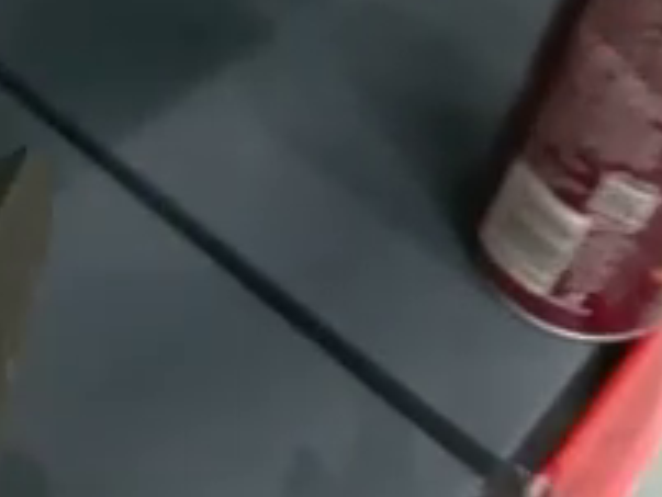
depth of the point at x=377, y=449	26.0 centimeters
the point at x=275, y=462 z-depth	25.5 centimeters
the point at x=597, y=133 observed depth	24.3 centimeters
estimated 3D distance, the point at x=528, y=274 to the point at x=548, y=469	5.0 centimeters
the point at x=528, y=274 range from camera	28.1 centimeters
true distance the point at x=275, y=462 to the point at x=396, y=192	9.0 centimeters
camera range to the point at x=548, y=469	27.3 centimeters
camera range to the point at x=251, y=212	29.7 centimeters
